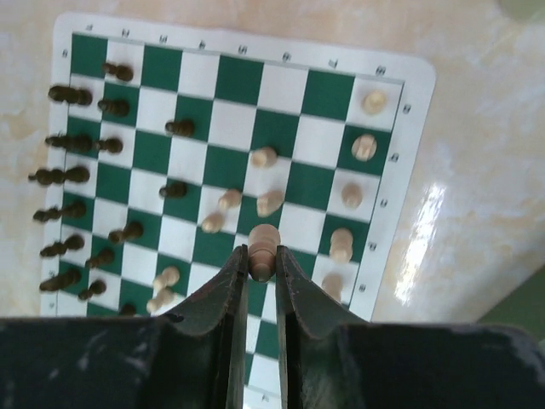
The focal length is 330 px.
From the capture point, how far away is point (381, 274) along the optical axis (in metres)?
0.279

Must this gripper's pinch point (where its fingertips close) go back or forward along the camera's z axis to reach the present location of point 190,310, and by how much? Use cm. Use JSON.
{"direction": "back", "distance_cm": 7.1}

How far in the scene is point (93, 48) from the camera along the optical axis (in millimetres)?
301

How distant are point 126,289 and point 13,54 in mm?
253

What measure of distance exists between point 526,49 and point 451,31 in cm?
5.2

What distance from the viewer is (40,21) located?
0.309m

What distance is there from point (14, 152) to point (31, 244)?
0.316 feet

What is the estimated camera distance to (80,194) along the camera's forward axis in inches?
12.93

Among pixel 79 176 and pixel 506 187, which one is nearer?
pixel 506 187

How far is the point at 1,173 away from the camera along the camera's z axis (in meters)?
0.345

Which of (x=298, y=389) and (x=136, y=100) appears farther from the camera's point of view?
(x=136, y=100)

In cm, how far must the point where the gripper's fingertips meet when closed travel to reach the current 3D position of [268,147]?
14.9

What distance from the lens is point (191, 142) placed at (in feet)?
0.968

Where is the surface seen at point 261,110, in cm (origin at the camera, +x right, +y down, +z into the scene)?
(-0.9, -8.1, 27.8)

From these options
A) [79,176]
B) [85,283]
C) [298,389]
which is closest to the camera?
[298,389]

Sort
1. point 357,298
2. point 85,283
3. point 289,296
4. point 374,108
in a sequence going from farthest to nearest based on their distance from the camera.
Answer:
point 85,283 → point 357,298 → point 374,108 → point 289,296

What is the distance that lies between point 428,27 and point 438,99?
0.172ft

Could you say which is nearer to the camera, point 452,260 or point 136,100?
point 452,260

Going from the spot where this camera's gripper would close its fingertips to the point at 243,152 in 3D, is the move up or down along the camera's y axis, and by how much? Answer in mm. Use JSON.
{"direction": "up", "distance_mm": 67}

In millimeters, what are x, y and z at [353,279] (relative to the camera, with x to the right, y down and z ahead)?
(69, 62, 284)

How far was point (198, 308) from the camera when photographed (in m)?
0.080

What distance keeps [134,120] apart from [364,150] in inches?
8.13

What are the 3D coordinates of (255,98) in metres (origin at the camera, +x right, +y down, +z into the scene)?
(-0.014, -0.090, 0.277)

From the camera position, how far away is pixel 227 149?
0.289m

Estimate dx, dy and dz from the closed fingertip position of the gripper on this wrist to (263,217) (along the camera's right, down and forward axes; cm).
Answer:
(-0.4, -1.1, 14.3)

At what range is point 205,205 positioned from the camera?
11.86 inches

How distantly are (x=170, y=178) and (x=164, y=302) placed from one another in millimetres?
117
